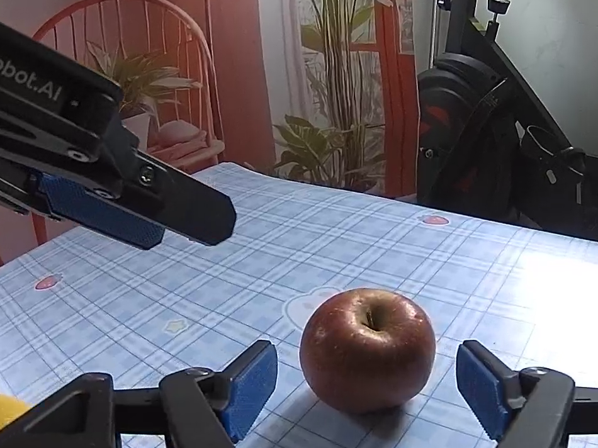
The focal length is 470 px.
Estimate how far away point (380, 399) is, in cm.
20.5
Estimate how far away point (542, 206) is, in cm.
104.2
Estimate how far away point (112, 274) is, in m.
0.378
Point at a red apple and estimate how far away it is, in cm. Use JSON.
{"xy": [368, 345], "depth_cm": 20.1}
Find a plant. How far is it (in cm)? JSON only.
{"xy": [148, 80], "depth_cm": 81.0}
